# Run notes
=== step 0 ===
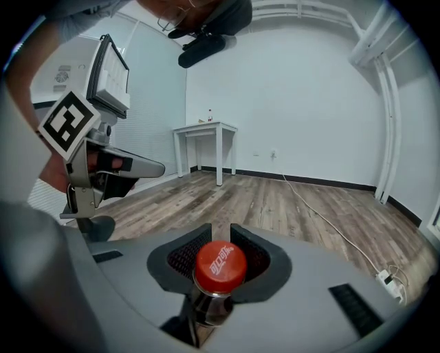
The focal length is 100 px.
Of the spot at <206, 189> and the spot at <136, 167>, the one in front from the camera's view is the spot at <136, 167>.
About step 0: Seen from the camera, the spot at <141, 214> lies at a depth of sixty-six centimetres.
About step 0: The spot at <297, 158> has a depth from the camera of one hundred twenty-eight centimetres.
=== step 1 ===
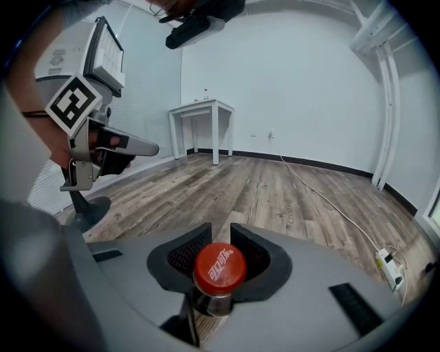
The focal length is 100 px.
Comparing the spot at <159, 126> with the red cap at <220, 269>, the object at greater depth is the spot at <159, 126>.
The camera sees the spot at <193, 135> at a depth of one hundred ninety centimetres.
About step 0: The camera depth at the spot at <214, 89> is one hundred forty-nine centimetres.
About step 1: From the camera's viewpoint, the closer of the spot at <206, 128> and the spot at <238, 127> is the spot at <238, 127>.
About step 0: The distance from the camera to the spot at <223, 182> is one hundred forty centimetres.
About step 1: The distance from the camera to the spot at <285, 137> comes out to one hundred thirty-two centimetres.
